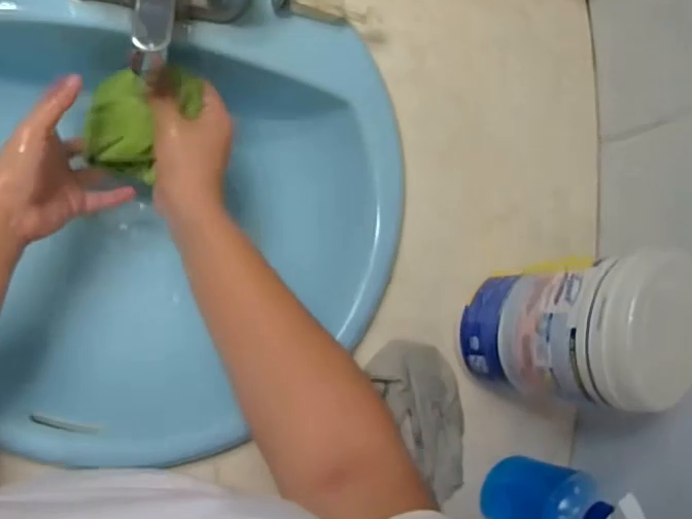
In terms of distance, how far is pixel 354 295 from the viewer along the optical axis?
513 millimetres

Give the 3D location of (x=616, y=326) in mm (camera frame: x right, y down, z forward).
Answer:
(177, 48, 381)

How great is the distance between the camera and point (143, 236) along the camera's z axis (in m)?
0.556

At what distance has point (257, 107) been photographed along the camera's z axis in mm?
555

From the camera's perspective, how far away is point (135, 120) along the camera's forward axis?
444mm

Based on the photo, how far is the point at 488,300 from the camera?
1.726 ft

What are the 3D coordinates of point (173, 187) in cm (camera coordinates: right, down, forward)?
(-12.0, -5.0, 42.6)

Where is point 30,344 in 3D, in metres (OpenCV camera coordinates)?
(-0.247, 0.076, 0.462)

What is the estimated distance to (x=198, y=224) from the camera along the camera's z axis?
0.424 metres

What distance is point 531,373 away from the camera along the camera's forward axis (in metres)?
0.463

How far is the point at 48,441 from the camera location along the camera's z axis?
0.411m

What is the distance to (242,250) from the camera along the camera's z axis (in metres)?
0.424
